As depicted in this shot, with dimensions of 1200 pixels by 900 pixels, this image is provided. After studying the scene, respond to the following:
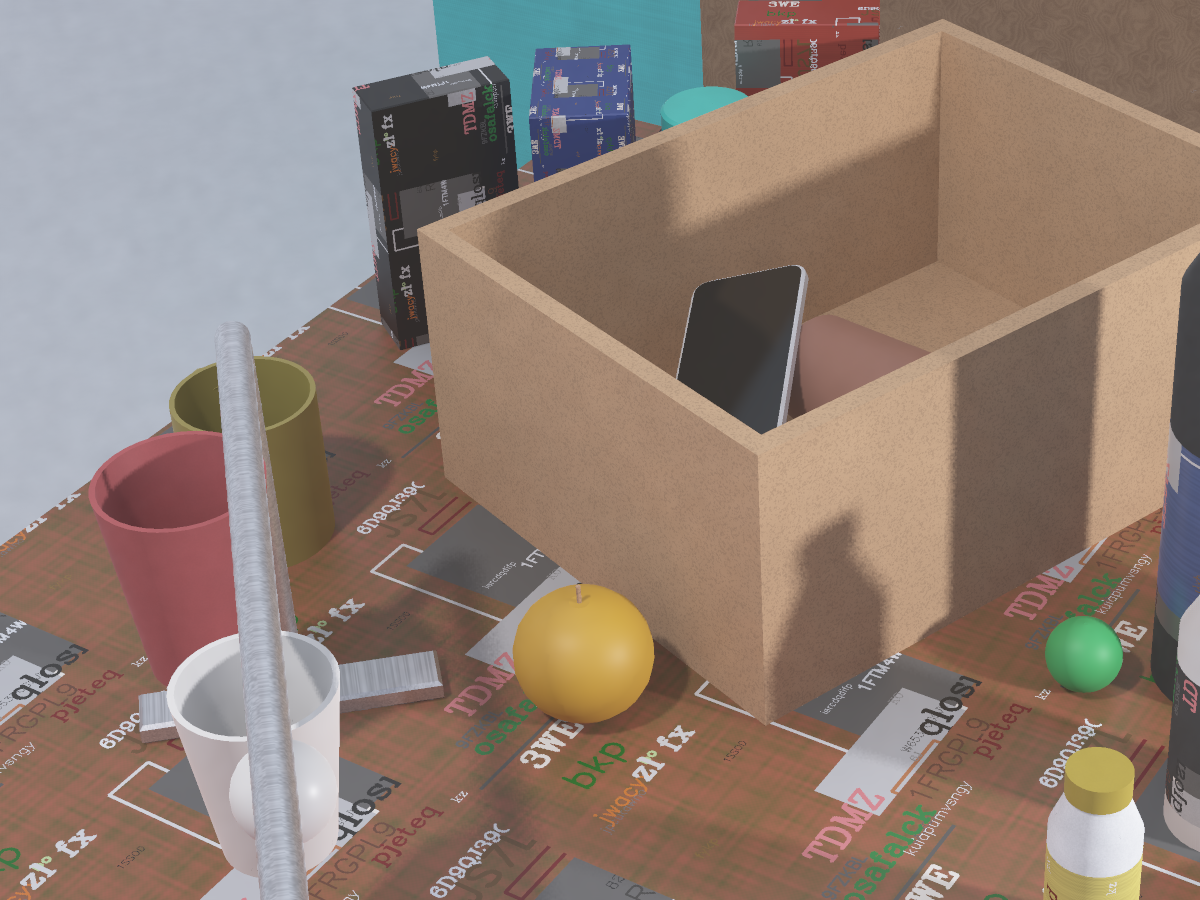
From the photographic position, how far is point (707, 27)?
79.88 inches

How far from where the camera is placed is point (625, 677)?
51.08 inches

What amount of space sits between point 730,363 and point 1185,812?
40.1 cm

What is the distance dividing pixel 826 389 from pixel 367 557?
0.28 meters

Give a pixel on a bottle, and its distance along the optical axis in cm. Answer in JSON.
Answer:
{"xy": [1095, 831], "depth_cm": 111.5}

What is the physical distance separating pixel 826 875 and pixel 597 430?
0.887 feet

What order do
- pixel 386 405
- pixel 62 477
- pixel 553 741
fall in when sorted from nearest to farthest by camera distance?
pixel 553 741 < pixel 386 405 < pixel 62 477

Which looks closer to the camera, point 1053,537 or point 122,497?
point 122,497

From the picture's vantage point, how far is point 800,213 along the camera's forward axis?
1596mm

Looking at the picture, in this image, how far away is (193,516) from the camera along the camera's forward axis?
4.155 ft

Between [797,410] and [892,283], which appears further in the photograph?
[892,283]

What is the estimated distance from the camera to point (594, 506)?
138.3 centimetres

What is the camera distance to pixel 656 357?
157.3cm

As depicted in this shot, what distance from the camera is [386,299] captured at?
1645mm

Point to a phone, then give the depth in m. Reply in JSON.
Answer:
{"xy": [746, 343], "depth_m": 1.489}

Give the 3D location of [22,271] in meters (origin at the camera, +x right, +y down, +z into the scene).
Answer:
(-0.679, -0.210, 2.993)

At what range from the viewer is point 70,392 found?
108.90 inches

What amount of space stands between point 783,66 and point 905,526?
41.9cm

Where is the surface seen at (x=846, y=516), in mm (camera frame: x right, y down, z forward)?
(125, 34, 1287)
